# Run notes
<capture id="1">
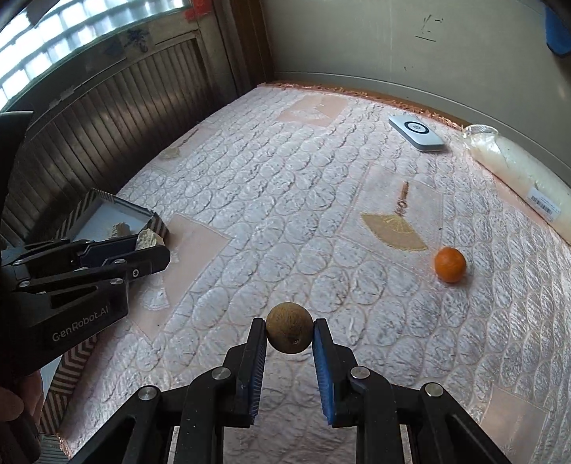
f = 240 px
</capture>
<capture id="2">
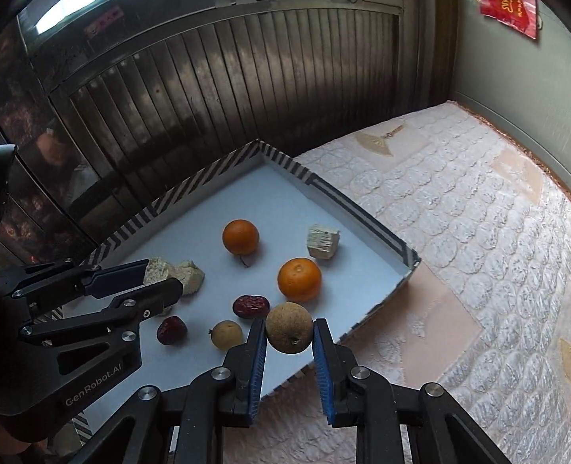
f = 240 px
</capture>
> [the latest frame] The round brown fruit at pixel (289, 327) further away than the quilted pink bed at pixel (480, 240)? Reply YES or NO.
NO
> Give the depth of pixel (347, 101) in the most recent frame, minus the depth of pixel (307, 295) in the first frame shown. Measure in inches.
9.6 inches
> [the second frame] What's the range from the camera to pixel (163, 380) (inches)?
Approximately 6.3 inches
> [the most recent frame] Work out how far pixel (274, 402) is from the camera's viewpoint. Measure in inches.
Approximately 5.8 inches
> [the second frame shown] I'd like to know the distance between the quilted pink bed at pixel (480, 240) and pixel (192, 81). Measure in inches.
Approximately 15.7 inches
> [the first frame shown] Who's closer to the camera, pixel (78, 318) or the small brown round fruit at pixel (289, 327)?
Pixel (78, 318)
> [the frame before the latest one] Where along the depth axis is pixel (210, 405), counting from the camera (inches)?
Approximately 2.1 inches
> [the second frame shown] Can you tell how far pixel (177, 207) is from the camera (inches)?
Approximately 10.4 inches
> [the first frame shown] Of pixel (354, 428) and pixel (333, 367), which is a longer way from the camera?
Pixel (354, 428)
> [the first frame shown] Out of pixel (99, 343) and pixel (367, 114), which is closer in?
Pixel (99, 343)
